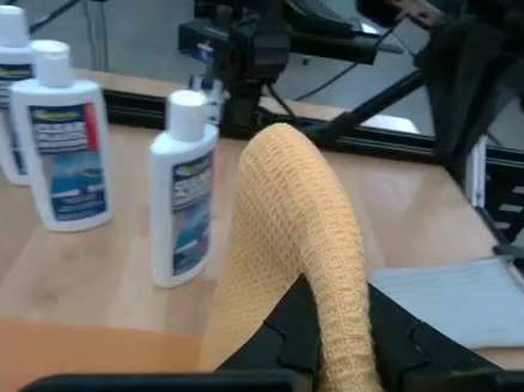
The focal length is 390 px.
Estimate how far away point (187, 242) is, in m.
0.339
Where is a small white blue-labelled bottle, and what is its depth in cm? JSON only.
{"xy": [56, 100], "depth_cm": 31.0}
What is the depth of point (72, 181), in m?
0.360
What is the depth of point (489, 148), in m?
0.727
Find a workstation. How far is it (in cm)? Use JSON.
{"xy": [67, 282], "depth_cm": 34.8}
